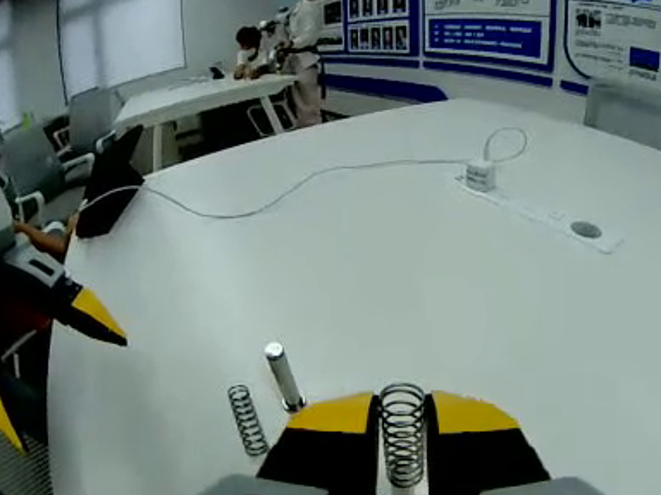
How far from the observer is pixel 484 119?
2.711ft

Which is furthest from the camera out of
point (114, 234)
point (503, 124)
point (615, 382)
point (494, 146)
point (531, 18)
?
point (531, 18)

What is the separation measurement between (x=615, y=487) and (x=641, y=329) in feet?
0.518

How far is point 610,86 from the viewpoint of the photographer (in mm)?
699

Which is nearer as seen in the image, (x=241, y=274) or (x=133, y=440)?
(x=133, y=440)

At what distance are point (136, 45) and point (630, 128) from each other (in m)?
4.710

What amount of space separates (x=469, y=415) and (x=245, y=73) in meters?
2.706

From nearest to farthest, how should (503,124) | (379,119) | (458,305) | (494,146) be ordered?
(458,305) < (494,146) < (503,124) < (379,119)

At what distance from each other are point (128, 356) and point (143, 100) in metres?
2.876

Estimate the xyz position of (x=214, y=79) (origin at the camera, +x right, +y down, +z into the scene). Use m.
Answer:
(-1.075, -1.416, 2.826)

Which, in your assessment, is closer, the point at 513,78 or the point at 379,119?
the point at 379,119

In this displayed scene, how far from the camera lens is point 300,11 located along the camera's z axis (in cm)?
224.3

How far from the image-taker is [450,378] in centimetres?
23.4

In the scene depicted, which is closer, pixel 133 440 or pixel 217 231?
pixel 133 440

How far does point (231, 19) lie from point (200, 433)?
4.847 meters

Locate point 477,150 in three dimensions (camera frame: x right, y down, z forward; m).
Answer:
(0.273, -0.183, 0.623)

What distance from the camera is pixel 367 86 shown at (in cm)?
347.2

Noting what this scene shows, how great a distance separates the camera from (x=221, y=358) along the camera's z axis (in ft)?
0.916

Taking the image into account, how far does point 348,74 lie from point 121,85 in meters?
2.787

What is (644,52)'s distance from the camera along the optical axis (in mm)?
1149

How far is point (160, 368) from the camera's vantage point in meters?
0.272

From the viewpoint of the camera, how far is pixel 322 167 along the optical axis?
2.019 feet

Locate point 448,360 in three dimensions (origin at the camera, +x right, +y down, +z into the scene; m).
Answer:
(0.084, 0.085, 0.249)
